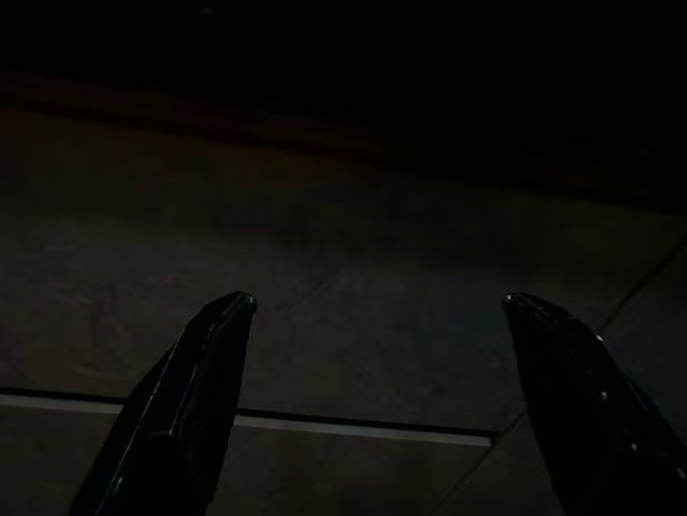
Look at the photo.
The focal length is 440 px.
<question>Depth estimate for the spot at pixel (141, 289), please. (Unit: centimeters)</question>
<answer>The spot at pixel (141, 289) appears at a camera distance of 19.7 cm.</answer>
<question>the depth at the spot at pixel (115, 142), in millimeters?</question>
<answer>From the lens, the spot at pixel (115, 142) is about 151 mm away.</answer>
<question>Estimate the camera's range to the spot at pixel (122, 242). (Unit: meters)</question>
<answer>The distance from the camera to the spot at pixel (122, 242) is 0.180 m.</answer>
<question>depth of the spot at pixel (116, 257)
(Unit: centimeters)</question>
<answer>The spot at pixel (116, 257) has a depth from the camera of 18.5 cm.</answer>
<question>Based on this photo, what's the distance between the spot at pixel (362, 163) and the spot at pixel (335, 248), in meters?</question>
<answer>The distance separating the spot at pixel (362, 163) and the spot at pixel (335, 248) is roughly 0.041 m.</answer>
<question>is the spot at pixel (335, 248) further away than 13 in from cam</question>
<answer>no</answer>
